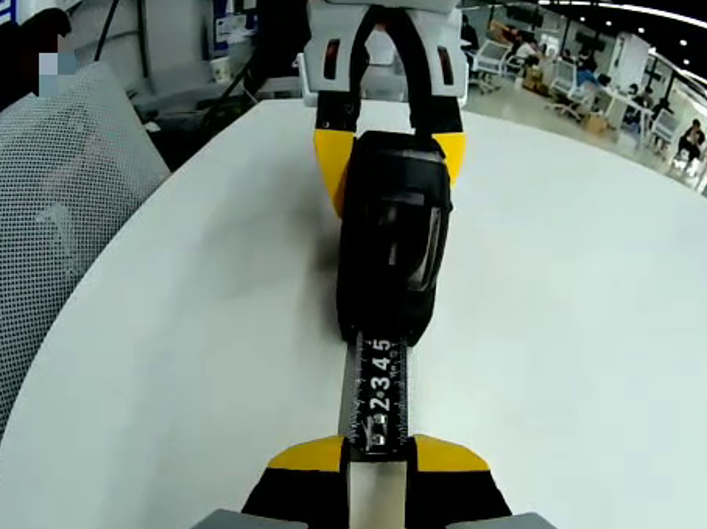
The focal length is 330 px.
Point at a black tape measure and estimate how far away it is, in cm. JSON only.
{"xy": [377, 427], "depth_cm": 12.1}
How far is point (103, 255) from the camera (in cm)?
19.0
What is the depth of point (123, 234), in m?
0.21
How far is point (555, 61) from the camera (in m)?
3.56
